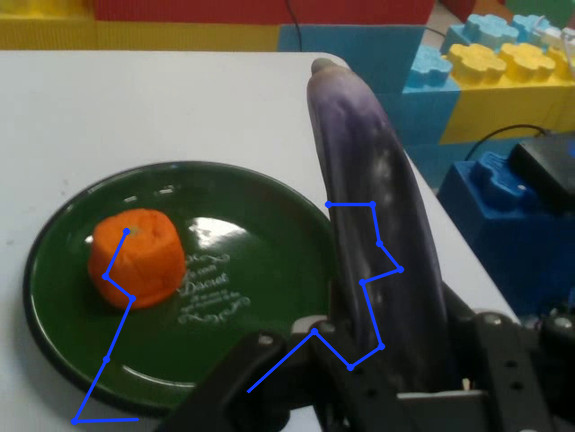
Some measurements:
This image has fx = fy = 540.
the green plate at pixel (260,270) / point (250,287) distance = 2 cm
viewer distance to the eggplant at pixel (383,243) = 16 cm
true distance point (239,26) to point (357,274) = 84 cm
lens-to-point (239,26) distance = 92 cm
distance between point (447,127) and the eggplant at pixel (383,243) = 119 cm
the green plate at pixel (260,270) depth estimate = 42 cm
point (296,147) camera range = 55 cm
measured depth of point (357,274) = 16 cm
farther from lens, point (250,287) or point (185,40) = point (185,40)
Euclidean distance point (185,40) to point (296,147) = 45 cm
